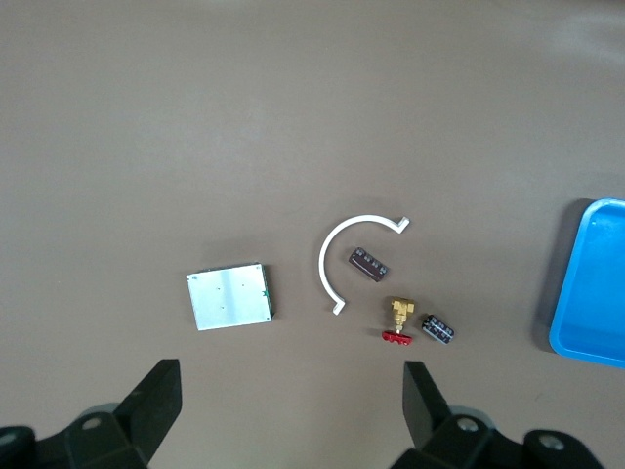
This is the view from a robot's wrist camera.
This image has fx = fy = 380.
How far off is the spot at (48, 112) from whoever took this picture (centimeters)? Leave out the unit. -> 65.4
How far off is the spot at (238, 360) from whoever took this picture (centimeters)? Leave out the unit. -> 68.7
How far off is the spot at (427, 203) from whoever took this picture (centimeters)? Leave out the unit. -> 63.2
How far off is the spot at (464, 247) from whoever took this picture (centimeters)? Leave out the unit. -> 63.7
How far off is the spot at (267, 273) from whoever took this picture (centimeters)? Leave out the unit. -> 66.4
